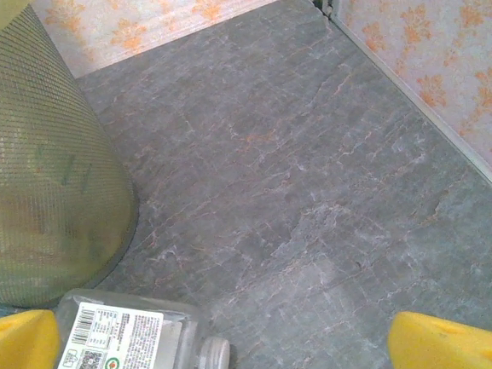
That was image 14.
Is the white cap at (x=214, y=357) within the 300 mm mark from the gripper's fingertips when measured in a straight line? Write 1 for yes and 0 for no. 1
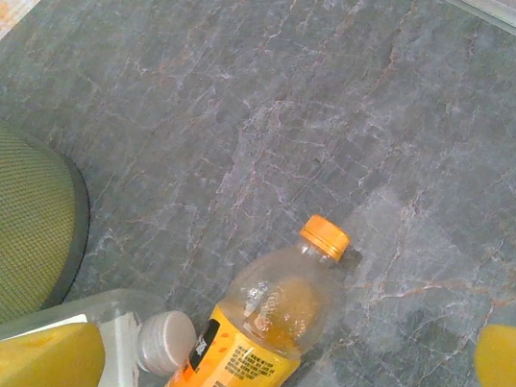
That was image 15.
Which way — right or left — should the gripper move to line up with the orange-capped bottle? Left.
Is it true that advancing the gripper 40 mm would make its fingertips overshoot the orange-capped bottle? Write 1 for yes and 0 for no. 0
